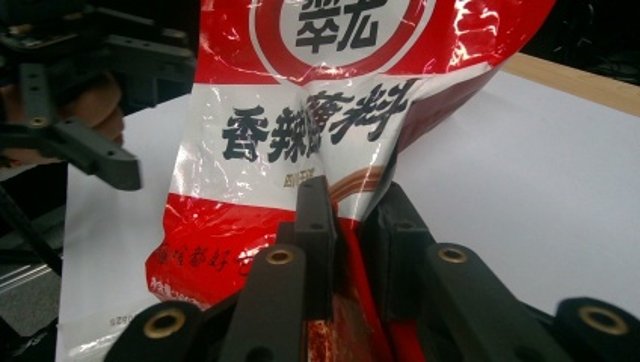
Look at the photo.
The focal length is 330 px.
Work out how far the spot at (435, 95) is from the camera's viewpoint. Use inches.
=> 3.7 inches
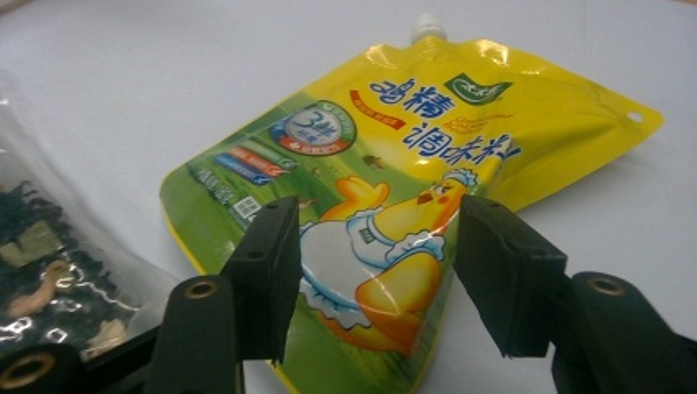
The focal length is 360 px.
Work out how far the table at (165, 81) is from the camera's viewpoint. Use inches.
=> 9.0 inches
